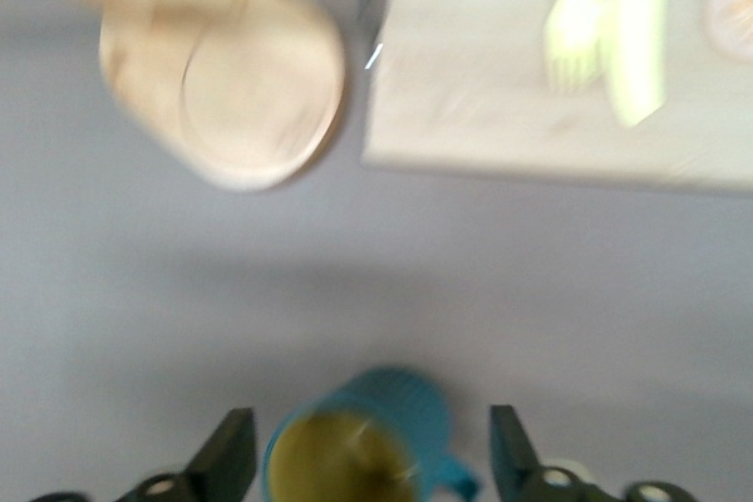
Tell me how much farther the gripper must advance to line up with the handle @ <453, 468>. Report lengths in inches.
4.7 inches
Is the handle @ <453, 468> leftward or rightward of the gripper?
Right
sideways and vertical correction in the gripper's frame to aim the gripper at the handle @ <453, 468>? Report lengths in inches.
1.6 inches right; 3.6 inches down
